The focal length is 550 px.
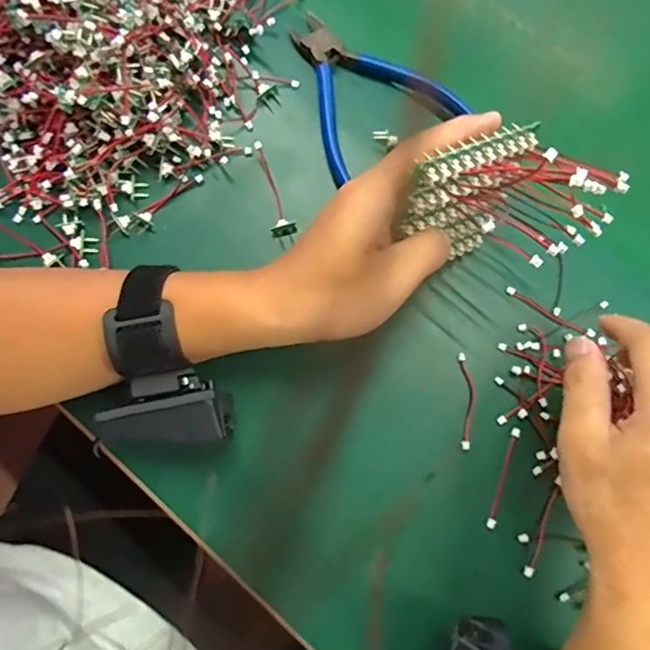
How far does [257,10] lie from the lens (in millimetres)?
375

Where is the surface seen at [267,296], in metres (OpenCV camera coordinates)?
(-0.028, -0.014, 0.273)

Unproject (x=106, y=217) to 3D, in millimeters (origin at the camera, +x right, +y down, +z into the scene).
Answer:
(-137, -67, 346)

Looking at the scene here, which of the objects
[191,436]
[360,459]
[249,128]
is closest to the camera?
[191,436]

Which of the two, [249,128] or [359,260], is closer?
[359,260]

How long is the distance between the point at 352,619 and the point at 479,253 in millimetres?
230

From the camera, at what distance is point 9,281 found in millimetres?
297

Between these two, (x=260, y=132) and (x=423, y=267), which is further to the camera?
(x=260, y=132)

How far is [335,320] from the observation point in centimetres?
26.9

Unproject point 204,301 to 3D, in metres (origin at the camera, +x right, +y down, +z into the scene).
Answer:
(-0.060, -0.012, 0.276)

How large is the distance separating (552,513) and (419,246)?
0.173m

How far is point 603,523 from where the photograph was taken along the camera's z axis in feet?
0.779

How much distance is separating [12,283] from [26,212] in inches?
2.82

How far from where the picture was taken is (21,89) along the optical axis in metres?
0.323

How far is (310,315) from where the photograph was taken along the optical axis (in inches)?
10.59

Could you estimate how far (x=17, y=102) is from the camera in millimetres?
332

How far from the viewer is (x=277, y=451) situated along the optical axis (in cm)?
33.1

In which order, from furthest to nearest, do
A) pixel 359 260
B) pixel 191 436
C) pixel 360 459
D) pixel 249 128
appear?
pixel 249 128 > pixel 360 459 > pixel 191 436 > pixel 359 260

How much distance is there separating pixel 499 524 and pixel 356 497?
82 mm

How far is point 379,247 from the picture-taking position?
263mm

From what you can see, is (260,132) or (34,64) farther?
(260,132)

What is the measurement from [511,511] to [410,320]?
12.4cm

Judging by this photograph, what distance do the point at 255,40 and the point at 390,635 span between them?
378 millimetres
